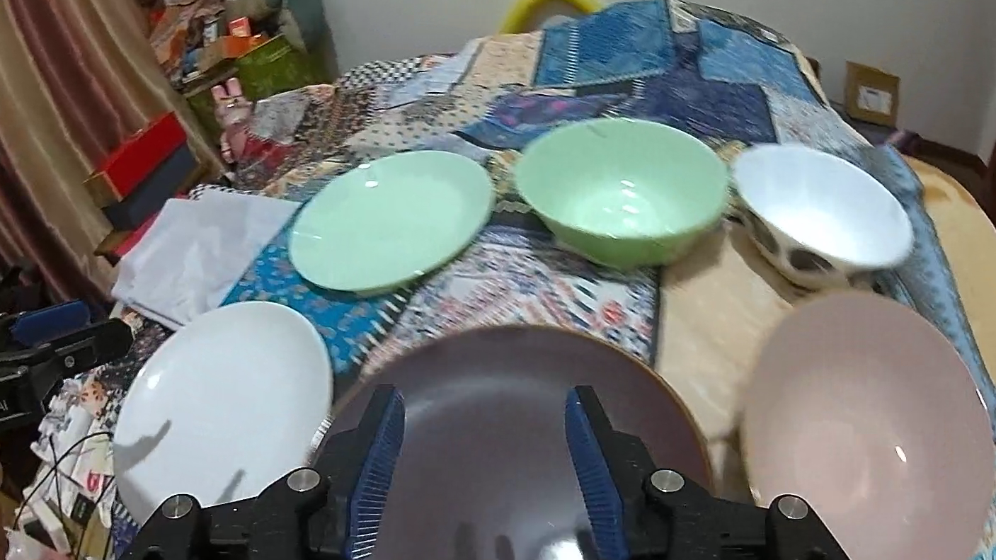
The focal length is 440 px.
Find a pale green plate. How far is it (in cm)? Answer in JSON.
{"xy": [396, 216], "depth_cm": 38.4}
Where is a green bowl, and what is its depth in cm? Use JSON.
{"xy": [625, 191], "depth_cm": 32.5}
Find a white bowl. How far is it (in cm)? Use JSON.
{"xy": [821, 219], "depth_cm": 26.3}
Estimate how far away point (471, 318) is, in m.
0.263
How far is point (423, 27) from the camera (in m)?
1.456
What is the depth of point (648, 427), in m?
0.186
